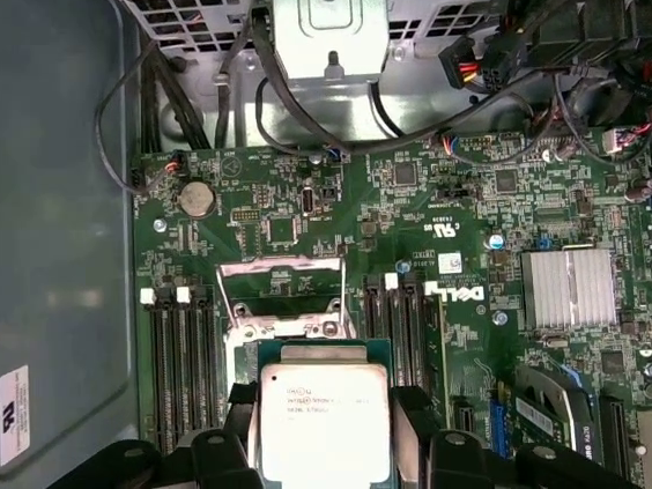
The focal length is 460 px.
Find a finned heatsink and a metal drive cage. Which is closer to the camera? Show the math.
Finned heatsink: at (568, 287), depth ≈ 24.9 cm
Metal drive cage: at (324, 15), depth ≈ 19.2 cm
Comparison: 19.2 < 24.9
Closer: metal drive cage
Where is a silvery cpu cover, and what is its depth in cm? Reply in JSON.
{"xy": [252, 266], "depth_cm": 21.7}
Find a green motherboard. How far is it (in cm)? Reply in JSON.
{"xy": [464, 223], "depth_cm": 26.5}
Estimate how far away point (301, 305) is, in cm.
26.6
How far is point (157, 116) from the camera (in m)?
0.293
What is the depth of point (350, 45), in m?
0.191
